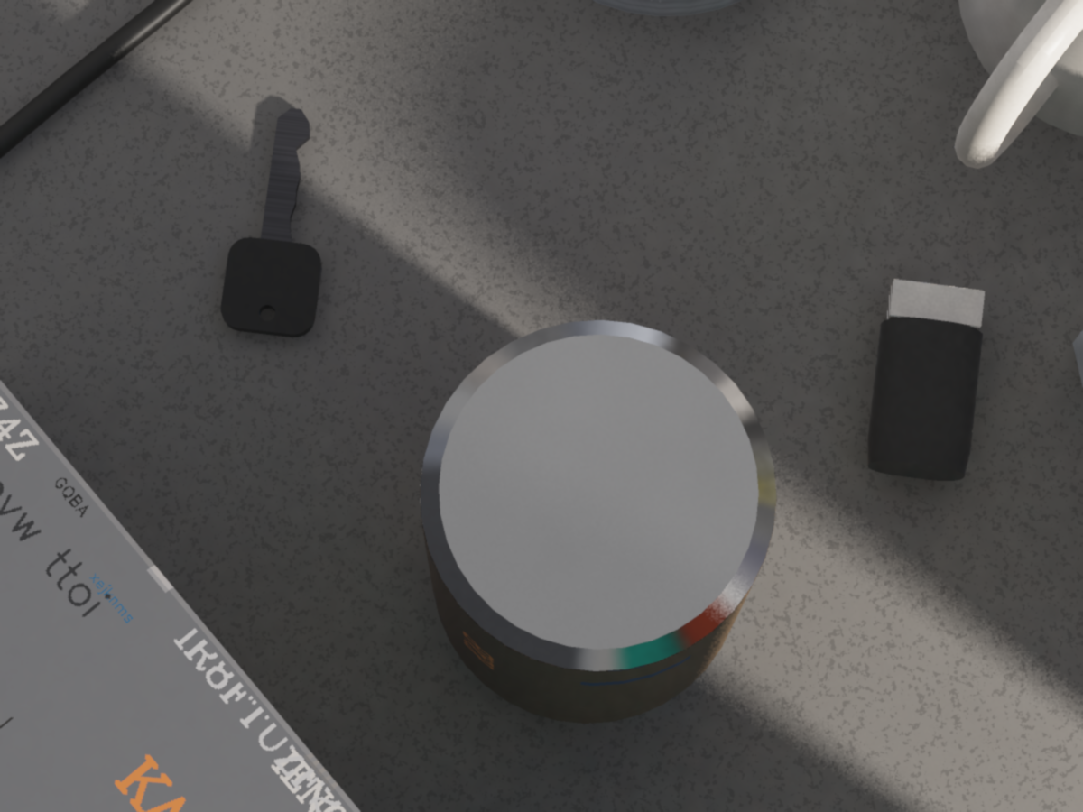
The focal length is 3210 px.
the can located at (595, 518) depth value = 0.660 m
camera-to-plug located at (926, 382) distance = 0.760 m
distance camera to the key located at (274, 254) = 0.780 m
camera-to-point (532, 722) distance = 0.761 m
point (383, 681) z-depth = 0.763 m
point (438, 779) observed depth = 0.758 m
distance camera to point (455, 692) = 0.762 m
range to point (35, 537) = 0.471 m
